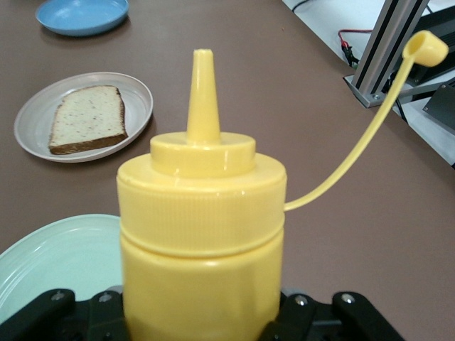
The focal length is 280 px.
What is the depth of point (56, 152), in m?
0.381
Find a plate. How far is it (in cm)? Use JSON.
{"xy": [28, 121], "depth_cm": 40.6}
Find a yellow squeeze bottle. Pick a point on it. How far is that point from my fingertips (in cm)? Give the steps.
Where the fingertips would meet: pixel (211, 271), depth ≈ 16.4 cm
Yellow squeeze bottle: pixel (203, 214), depth ≈ 7.5 cm
Ahead = object depth − fingertip depth = 7.5 − 16.4 = -8.9 cm
Right of the fingertips ≈ 0.4 cm
Down from the fingertips ≈ -4.8 cm
Distance = √(ahead² + right² + down²) = √((-8.9)² + 0.4² + (-4.8)²) = 10.1 cm
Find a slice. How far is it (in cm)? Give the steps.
Location: (89, 118)
Opposite edges: (52, 125), (124, 111)
Apparent size = √((124 − 52)² + (125 − 111)²) = 73 px
Actual size ≈ 10.5 cm
Distance = focal length × actual size / apparent size = 280 × 10.5 / 73 = 40.3 cm
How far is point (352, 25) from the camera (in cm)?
64.5
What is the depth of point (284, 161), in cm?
38.7
